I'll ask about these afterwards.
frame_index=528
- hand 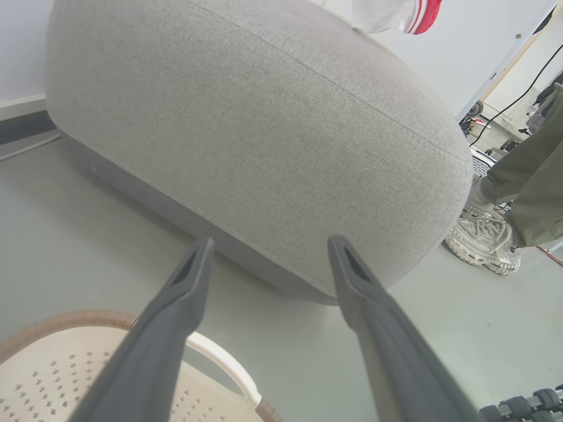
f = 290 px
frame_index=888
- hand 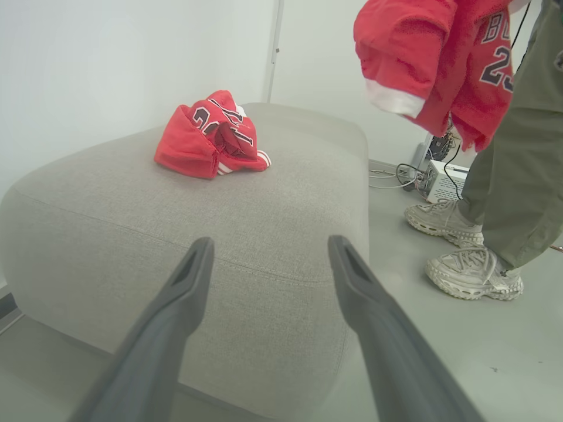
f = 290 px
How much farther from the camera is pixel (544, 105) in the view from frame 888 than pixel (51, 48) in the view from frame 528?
279 mm
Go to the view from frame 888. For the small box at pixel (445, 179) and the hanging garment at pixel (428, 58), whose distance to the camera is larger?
the small box
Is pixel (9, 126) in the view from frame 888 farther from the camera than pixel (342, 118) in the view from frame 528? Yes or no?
yes
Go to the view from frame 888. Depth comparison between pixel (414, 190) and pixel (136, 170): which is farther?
pixel (414, 190)
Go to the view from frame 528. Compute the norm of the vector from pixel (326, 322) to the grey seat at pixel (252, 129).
351 mm
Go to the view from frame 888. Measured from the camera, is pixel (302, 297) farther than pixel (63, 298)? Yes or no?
no
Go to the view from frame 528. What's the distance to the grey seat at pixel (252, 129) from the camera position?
299 mm
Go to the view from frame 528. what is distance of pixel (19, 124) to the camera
476 mm
